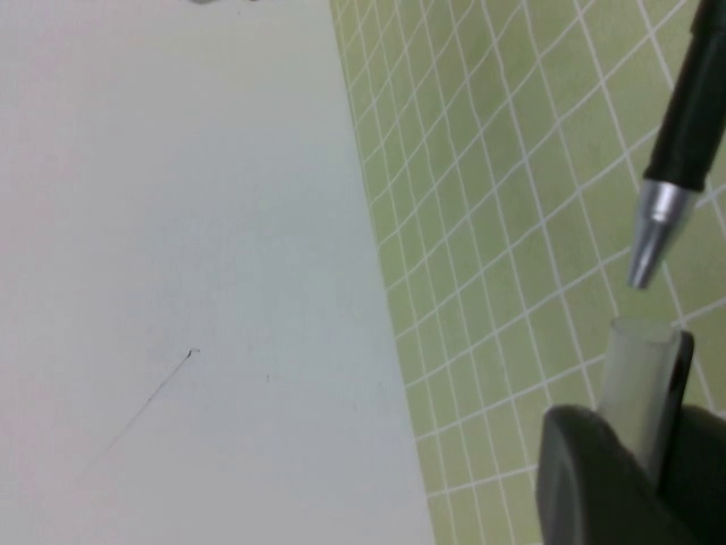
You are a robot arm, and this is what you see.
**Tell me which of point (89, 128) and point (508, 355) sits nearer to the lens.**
Point (508, 355), by the look of it.

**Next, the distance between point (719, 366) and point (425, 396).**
329 millimetres or so.

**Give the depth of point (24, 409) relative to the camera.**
Somewhere near 539 millimetres.

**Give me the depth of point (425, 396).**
Looks like 634 millimetres.

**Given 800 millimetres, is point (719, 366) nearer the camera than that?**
yes

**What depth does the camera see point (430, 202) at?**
Looks like 608 millimetres.

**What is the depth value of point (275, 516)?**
It's roughly 572 millimetres from the lens.

